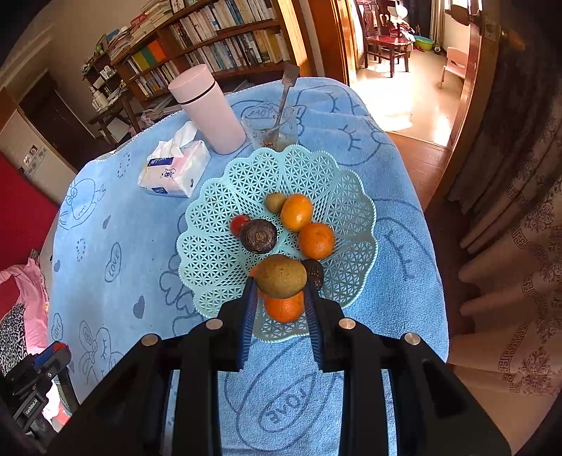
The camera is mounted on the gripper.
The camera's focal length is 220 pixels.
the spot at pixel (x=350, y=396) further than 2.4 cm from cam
yep

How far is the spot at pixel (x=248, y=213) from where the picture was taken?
28.2 cm

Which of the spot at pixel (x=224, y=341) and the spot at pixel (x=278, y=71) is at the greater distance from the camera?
the spot at pixel (x=278, y=71)

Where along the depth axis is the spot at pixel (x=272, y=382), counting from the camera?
19.2 cm

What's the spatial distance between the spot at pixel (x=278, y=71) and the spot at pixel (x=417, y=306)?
116.2 cm

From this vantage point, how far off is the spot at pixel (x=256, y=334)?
17.7 cm

